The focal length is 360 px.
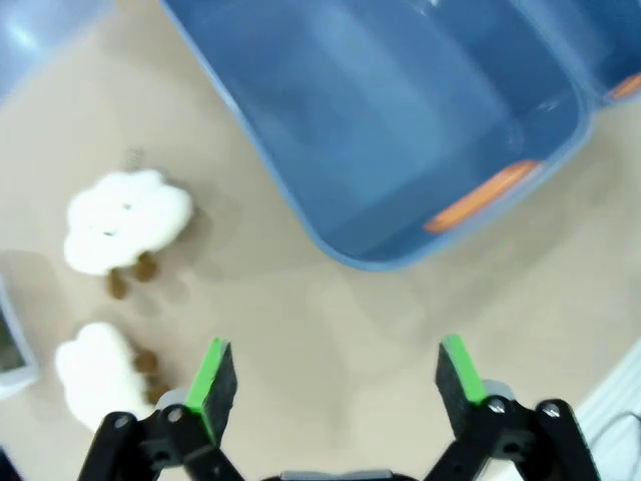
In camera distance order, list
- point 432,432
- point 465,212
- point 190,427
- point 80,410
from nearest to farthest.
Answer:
1. point 190,427
2. point 465,212
3. point 80,410
4. point 432,432

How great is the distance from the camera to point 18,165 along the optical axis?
10.40 inches

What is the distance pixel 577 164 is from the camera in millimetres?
277

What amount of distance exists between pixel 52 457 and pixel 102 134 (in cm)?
31.7

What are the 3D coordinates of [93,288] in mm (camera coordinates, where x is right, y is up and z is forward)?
(-187, -35, 258)

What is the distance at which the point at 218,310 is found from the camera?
0.261 meters

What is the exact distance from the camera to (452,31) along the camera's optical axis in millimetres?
255

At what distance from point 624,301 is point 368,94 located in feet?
1.055

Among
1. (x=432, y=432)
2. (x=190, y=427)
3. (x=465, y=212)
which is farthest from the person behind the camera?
(x=432, y=432)

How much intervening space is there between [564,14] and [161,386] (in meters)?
0.541

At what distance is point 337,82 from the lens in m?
0.267

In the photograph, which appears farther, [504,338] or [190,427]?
[504,338]

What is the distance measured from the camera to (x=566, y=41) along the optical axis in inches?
10.90

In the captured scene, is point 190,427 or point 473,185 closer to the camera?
point 190,427

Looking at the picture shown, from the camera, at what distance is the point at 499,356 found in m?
0.265

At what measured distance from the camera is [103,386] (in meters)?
0.213

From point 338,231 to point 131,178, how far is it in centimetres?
15.4

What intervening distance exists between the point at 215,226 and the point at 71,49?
26.5 cm

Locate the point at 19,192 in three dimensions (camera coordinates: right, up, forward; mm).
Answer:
(-290, 51, 262)

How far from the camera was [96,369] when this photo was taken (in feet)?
0.701

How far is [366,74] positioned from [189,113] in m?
0.146

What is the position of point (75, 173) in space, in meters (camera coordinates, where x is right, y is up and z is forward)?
(-0.215, 0.063, 0.265)

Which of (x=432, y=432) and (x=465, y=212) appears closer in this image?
(x=465, y=212)
